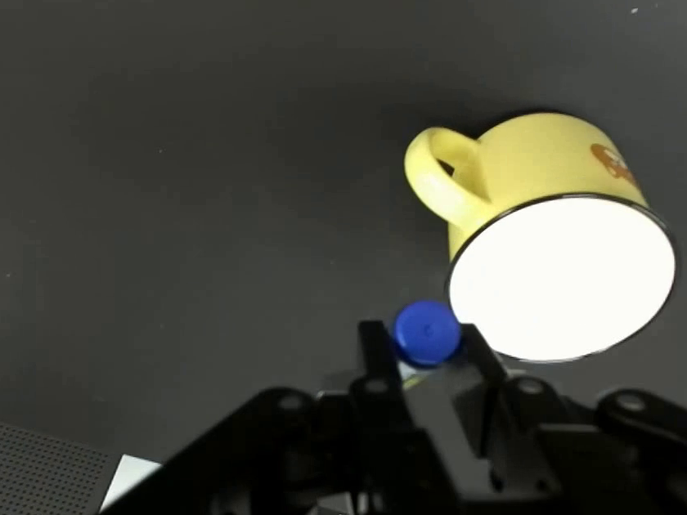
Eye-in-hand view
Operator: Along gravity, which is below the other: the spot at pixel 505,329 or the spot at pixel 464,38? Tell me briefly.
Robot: The one that's lower is the spot at pixel 464,38.
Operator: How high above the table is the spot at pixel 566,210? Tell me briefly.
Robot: Measured up from the table, the spot at pixel 566,210 is at 8.9 centimetres.
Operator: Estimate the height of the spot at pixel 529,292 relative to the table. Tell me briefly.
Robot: The spot at pixel 529,292 is 8.9 centimetres above the table.
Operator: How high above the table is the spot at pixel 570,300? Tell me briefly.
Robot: The spot at pixel 570,300 is 8.9 centimetres above the table.
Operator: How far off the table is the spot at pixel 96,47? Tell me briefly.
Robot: Relative to the table, the height of the spot at pixel 96,47 is 0.0 centimetres.
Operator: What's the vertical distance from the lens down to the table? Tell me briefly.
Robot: The lens's height over the table is 29.8 centimetres.
